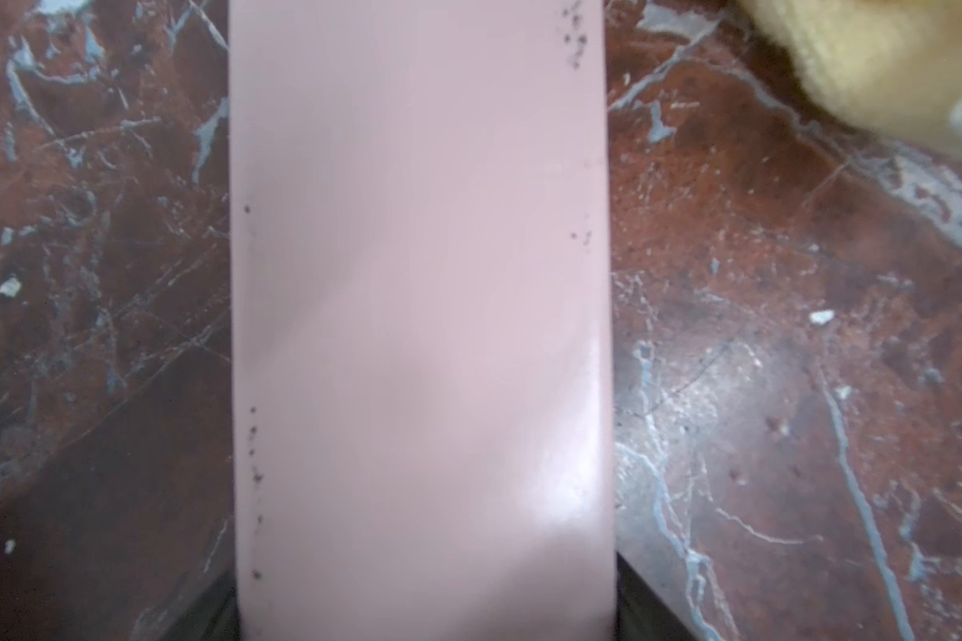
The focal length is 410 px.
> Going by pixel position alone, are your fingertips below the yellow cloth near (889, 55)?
yes
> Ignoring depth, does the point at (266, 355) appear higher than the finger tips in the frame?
yes
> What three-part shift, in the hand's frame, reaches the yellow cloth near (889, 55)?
83 millimeters to the right / 97 millimeters up / 24 millimeters forward
